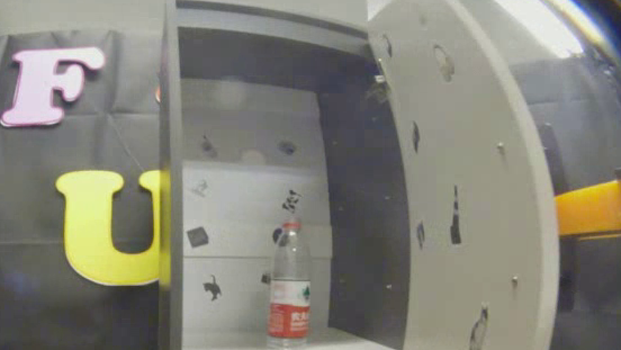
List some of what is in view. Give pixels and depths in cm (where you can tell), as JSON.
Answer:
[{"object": "grey cabinet", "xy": [171, 241], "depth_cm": 38.0}, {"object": "clear bottle", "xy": [290, 293]}]

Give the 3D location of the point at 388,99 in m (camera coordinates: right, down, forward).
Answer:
(0.156, -0.160, 0.651)

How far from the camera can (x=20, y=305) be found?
53.6cm

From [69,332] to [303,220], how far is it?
1.958 feet

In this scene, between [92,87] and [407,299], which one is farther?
[92,87]

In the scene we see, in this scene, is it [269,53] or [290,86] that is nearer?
[269,53]

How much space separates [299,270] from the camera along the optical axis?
0.517 metres

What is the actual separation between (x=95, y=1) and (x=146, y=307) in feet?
9.141

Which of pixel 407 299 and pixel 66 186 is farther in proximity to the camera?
pixel 66 186

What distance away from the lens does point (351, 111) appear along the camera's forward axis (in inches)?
30.63

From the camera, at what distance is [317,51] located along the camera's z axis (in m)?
0.687

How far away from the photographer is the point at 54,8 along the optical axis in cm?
216.8

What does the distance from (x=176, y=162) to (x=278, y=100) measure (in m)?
0.526

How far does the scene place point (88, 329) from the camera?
592mm

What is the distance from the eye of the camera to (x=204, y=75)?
790mm

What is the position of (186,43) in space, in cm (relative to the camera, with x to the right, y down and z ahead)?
(-19.4, -28.7, 61.1)

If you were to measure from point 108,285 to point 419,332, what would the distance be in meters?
0.640

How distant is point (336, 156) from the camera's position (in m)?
0.826
